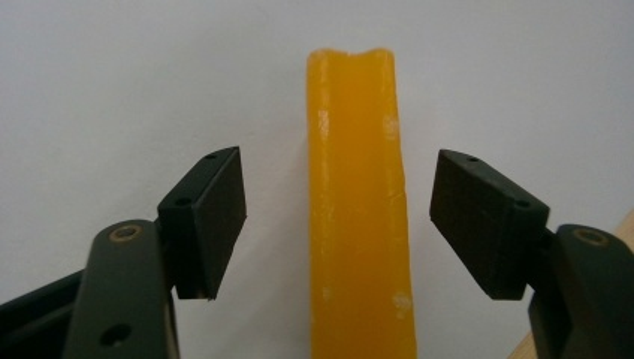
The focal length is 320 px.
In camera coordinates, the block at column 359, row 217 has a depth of 95 mm.
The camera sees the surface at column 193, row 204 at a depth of 73 mm.
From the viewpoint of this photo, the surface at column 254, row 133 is 167 mm away.
